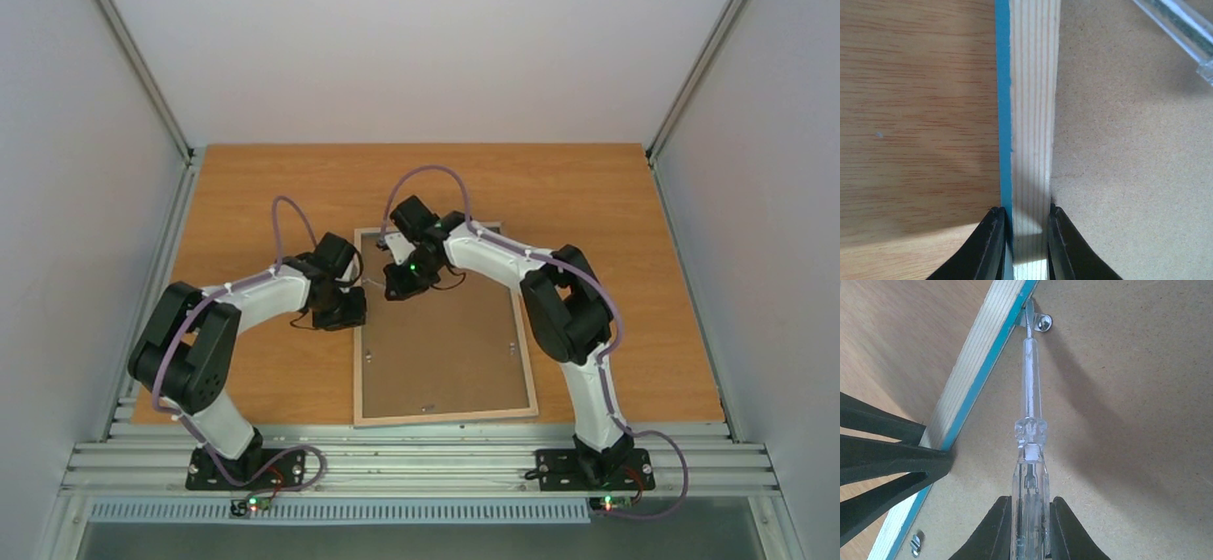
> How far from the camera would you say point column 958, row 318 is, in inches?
5.6
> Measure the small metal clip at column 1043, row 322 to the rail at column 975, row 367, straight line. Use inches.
1.5
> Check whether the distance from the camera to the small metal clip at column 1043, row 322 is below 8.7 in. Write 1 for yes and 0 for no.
1
